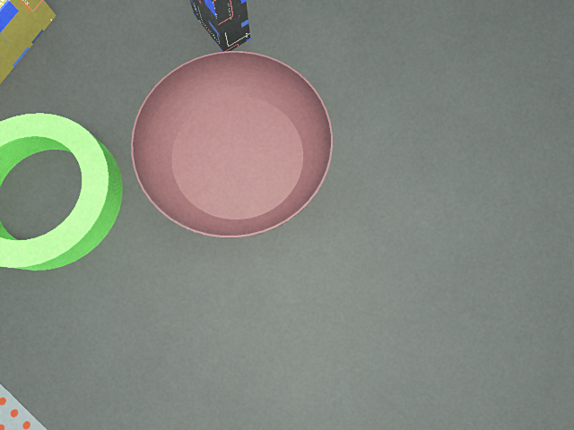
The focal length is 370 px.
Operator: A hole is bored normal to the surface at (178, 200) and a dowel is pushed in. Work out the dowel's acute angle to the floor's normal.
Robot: 43°
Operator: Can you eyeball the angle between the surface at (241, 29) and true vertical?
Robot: 0°
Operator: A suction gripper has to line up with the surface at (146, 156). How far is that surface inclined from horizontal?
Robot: 62°
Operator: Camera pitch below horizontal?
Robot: 77°
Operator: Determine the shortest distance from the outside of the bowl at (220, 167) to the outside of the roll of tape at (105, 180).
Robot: 0.024 m
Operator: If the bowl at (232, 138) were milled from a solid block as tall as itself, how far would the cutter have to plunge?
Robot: 0.030 m
